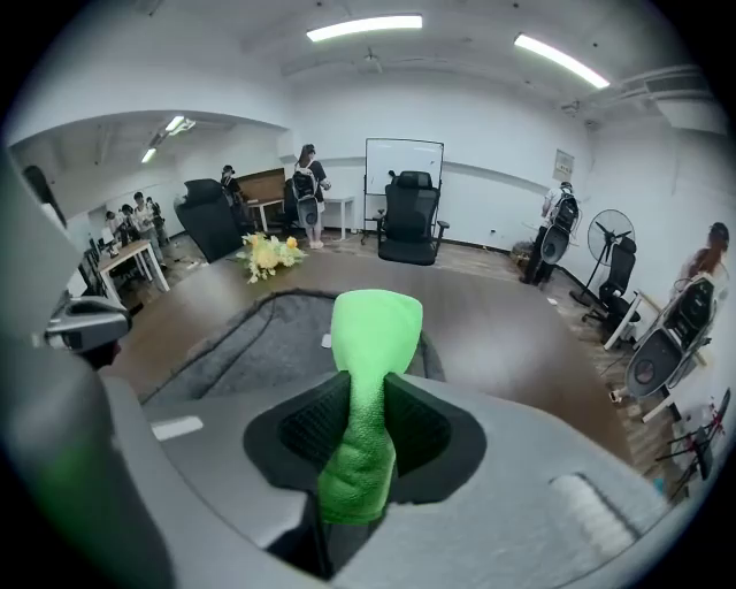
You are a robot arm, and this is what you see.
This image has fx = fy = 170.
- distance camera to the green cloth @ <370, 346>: 108 mm.
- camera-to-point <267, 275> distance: 478 mm.
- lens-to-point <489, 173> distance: 2246 mm.
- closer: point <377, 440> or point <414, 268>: Point <377, 440>.
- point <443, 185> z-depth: 2576 mm.
